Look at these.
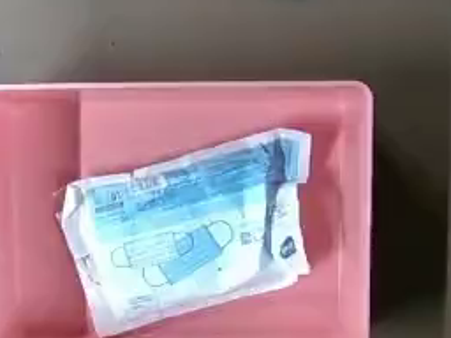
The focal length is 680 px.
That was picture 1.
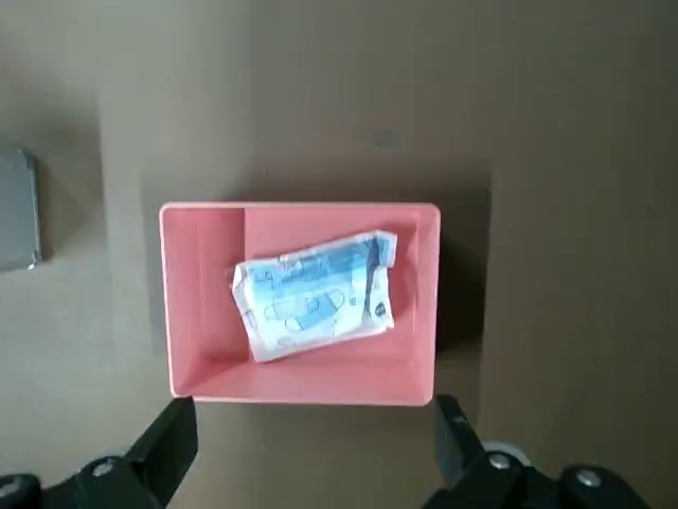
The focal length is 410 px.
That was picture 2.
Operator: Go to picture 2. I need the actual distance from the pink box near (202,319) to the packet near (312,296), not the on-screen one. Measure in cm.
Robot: 16.5 cm
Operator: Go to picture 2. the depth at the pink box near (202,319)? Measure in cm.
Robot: 58.2 cm
